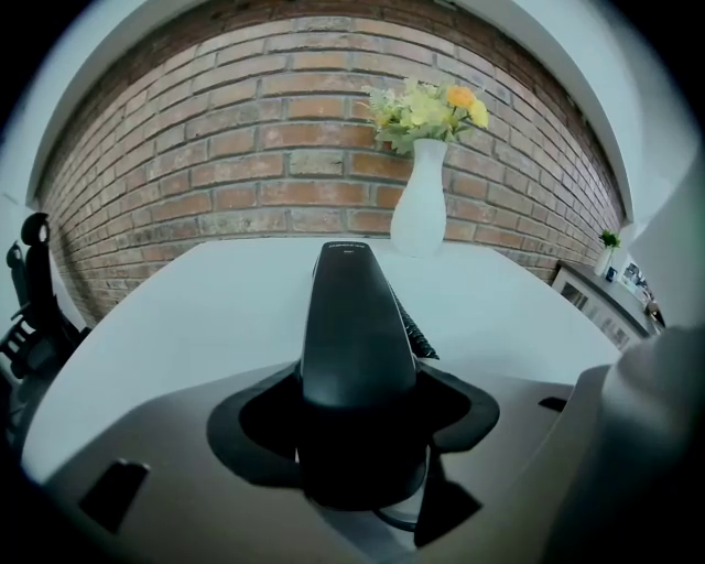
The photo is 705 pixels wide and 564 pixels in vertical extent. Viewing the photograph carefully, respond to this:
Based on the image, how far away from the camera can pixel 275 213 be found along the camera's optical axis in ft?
1.06

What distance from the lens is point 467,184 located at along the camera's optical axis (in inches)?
12.66

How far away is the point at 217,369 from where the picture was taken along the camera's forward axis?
118 millimetres

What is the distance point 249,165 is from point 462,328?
0.45 metres

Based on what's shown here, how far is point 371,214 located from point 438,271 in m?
0.19

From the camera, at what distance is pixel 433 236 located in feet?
0.90

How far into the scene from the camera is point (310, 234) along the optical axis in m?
0.36

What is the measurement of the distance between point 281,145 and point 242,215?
6.63 inches

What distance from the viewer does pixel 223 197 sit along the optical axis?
0.29 m

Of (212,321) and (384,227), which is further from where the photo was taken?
(384,227)

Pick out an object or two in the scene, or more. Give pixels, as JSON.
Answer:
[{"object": "handset", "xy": [353, 321]}]

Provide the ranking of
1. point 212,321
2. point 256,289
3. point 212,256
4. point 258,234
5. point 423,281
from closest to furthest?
point 212,321 → point 256,289 → point 423,281 → point 212,256 → point 258,234

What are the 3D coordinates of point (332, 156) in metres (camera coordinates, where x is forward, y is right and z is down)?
(0.281, -0.042, -0.244)

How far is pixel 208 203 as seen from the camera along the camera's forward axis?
11.29 inches

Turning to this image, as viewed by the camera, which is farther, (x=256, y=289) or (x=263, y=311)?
(x=256, y=289)

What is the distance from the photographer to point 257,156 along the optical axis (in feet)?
0.85

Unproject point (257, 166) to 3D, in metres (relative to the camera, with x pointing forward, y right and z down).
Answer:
(0.270, -0.194, -0.231)

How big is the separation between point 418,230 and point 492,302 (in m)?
0.17
